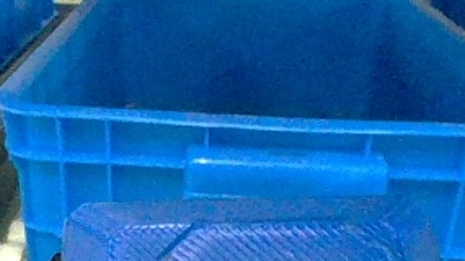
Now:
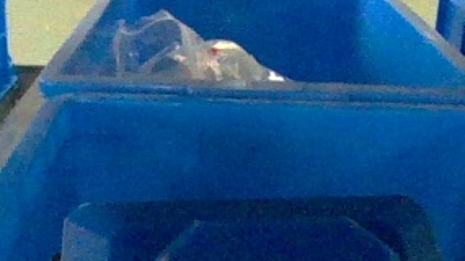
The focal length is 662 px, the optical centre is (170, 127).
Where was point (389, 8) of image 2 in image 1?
out of view
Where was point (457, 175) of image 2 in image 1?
[374, 25]
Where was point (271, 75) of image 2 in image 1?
out of view
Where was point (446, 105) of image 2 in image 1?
out of view
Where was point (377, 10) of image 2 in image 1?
out of view
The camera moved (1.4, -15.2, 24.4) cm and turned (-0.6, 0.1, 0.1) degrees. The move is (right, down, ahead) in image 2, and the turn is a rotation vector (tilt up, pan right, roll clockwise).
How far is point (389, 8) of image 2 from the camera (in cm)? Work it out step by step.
In image 1: out of view, so can't triangulate
Estimated depth: about 74.3 cm
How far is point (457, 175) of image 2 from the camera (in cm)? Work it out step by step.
In image 1: (374, 25)
Lens distortion: small
Without the rotation = (374, 25) rotated by (0.6, -0.1, -0.1) degrees = (373, 18)
Parallax in y = 18 - 175 = -157 px
Pixels from centre = 18 - 127 = -109 px
Depth = (focal length * move down - pixels from centre * move ahead) / parallax = (662 * (-15.2) - (-109) * 24.4) / (-157) = (-10062.4 - (-2659.6)) / (-157) = -7402.8 / (-157) = 47.2 cm
